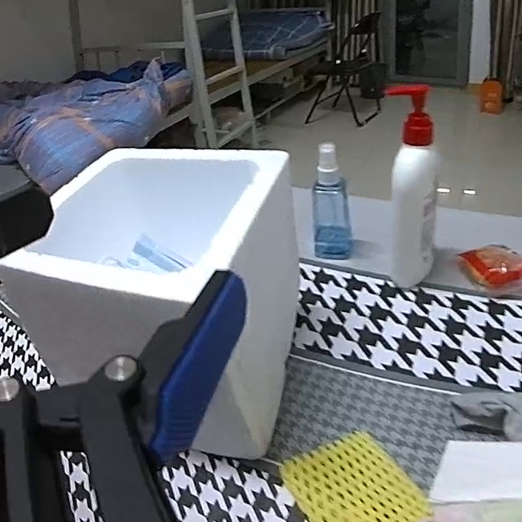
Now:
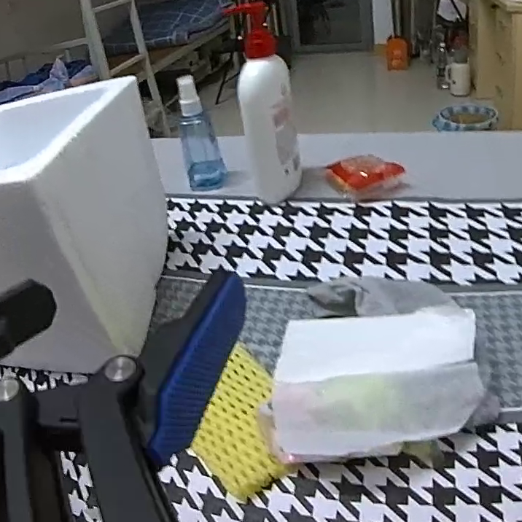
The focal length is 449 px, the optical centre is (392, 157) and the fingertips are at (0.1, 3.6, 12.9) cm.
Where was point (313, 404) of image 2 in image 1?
out of view
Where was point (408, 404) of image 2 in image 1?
out of view
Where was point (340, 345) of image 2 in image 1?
[496, 469]
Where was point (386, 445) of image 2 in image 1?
out of view
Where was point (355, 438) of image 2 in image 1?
out of view
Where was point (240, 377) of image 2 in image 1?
[383, 481]
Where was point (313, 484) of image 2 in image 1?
out of view
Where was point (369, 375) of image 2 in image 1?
[521, 499]
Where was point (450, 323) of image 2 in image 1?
out of view
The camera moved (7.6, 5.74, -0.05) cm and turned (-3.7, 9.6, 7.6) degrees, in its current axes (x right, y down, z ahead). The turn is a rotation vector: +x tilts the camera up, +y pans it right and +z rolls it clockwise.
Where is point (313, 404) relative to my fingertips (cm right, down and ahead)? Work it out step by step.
In image 1: out of view, so can't triangulate
Depth by eye ~ 19.4 cm
Right of the camera ~ -3.9 cm
Down from the camera ~ 12.2 cm
From the fingertips = (right, down, depth) - fingertips = (-3.9, 12.2, 19.4) - (0.1, 3.6, 12.9) = (-4.0, 8.6, 6.5) cm
Between the fingers? no
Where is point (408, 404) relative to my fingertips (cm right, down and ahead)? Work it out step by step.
In image 1: out of view, so can't triangulate
Depth by eye ~ 20.2 cm
Right of the camera ~ 0.8 cm
Down from the camera ~ 12.5 cm
From the fingertips = (right, down, depth) - fingertips = (0.8, 12.5, 20.2) - (0.1, 3.6, 12.9) = (0.7, 8.9, 7.3) cm
Between the fingers? no
